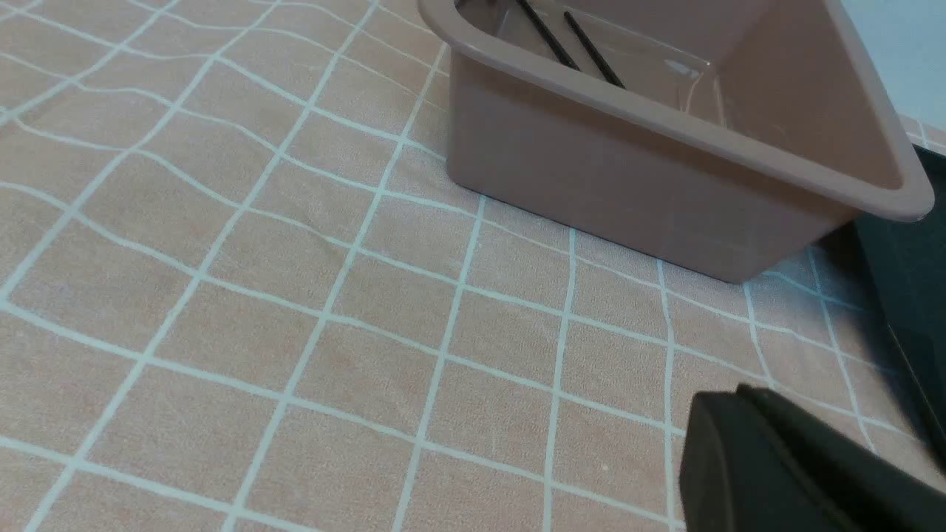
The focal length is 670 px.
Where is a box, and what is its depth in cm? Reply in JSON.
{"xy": [606, 185], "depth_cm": 29.9}
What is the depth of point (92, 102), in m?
0.286
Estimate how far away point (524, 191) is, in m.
0.315
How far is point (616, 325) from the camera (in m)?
0.296
